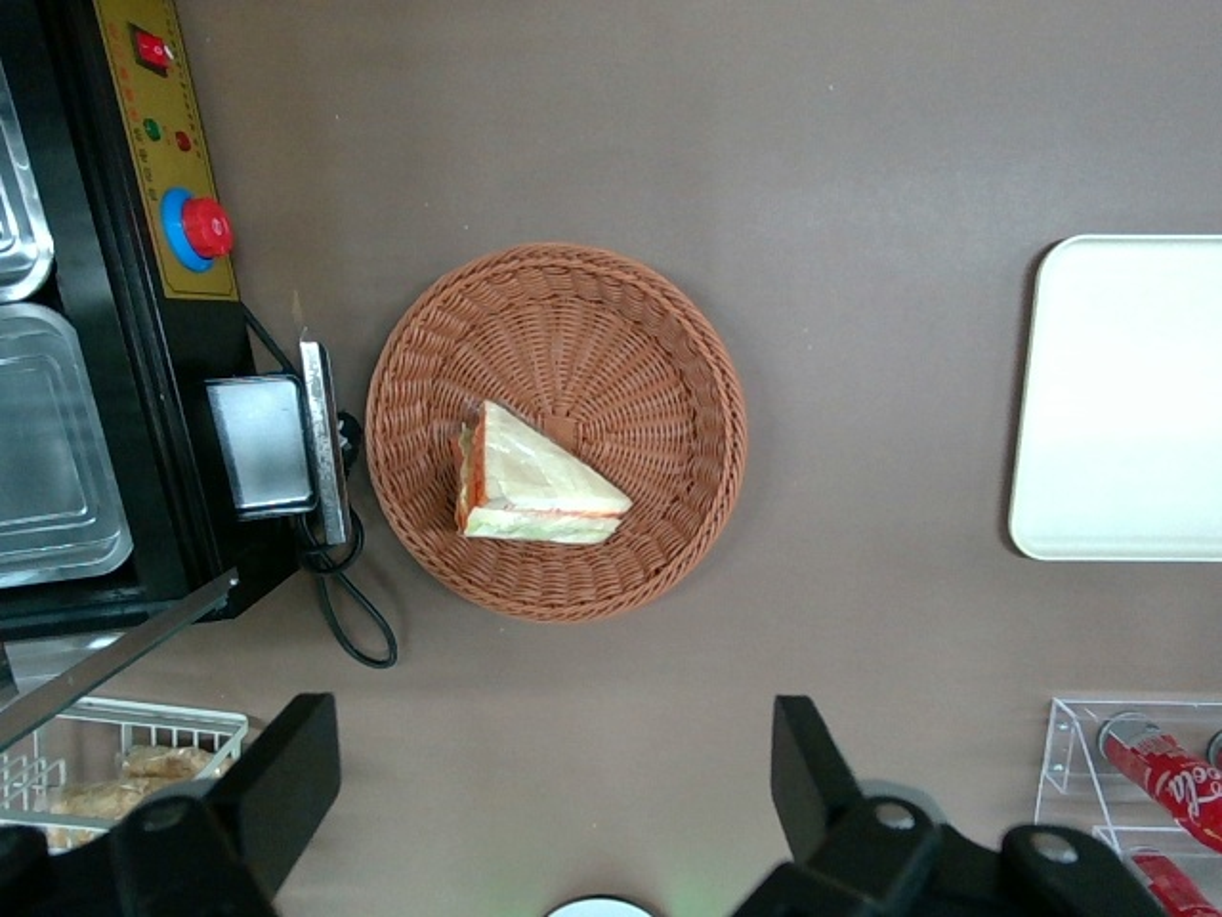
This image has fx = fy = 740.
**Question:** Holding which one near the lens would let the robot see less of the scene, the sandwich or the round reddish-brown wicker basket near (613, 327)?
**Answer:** the round reddish-brown wicker basket

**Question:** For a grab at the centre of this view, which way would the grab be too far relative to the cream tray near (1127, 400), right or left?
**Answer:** left

